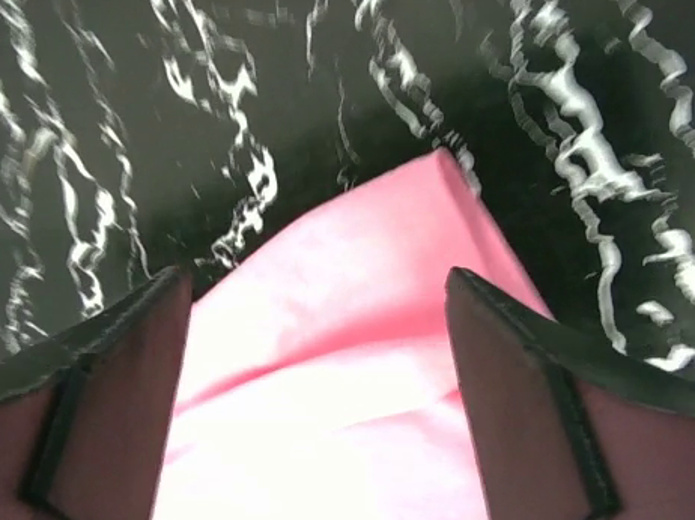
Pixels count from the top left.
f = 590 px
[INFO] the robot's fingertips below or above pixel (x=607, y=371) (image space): above
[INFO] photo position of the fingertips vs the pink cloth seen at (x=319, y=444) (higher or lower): higher
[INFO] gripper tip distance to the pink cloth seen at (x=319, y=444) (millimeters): 179
